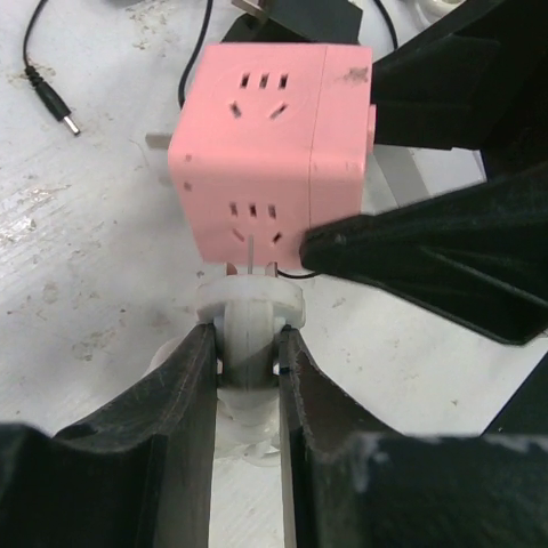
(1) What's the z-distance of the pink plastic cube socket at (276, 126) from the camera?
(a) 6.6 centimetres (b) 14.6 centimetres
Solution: (b) 14.6 centimetres
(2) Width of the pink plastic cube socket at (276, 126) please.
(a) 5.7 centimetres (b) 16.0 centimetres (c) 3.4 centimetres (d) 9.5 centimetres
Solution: (a) 5.7 centimetres
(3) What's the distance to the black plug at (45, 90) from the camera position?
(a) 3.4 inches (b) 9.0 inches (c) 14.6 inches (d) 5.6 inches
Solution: (b) 9.0 inches
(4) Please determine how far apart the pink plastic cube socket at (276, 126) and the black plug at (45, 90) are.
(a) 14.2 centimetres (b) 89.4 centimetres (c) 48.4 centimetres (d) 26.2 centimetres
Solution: (a) 14.2 centimetres
